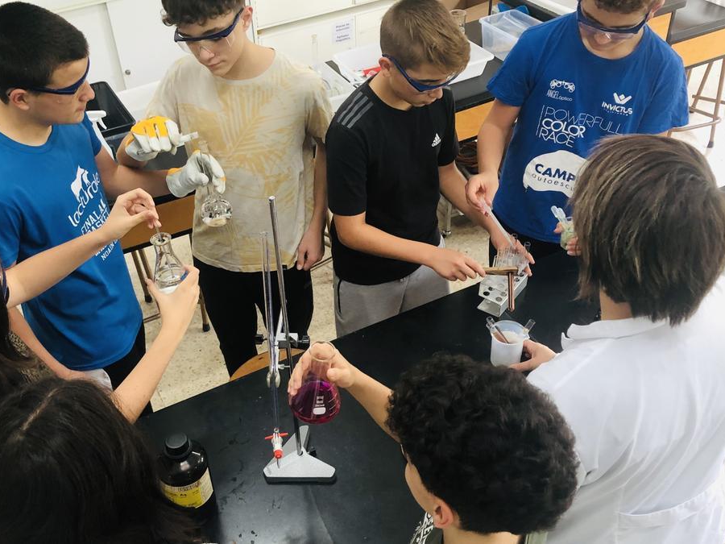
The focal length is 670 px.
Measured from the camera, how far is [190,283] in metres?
1.49

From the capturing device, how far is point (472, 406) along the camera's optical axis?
93 cm

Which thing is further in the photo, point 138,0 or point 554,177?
point 138,0

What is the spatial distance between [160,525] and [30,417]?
241 millimetres

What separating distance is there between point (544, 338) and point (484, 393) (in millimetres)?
869

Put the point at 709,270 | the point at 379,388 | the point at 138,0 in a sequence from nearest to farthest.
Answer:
the point at 709,270 → the point at 379,388 → the point at 138,0

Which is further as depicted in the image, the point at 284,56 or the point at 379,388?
the point at 284,56

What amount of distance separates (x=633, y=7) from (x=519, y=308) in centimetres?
80

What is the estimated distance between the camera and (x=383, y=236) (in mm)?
1783

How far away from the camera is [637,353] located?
106 centimetres

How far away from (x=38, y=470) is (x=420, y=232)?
1294 millimetres

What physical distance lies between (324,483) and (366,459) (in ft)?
0.36

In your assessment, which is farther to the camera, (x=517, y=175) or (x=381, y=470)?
(x=517, y=175)

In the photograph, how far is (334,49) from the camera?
443 centimetres

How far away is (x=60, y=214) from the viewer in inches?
60.7

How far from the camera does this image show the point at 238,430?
1506 millimetres

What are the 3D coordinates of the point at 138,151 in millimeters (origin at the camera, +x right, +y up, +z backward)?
(-584, 316, -1716)

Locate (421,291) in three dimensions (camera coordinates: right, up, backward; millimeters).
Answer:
(182, -59, -2062)

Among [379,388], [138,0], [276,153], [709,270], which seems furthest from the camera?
[138,0]

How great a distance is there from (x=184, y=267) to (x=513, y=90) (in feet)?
3.53

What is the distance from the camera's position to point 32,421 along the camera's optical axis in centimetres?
87

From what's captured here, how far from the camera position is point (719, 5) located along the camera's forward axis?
360cm

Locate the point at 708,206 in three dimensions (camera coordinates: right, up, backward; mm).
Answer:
(523, 99, -1030)
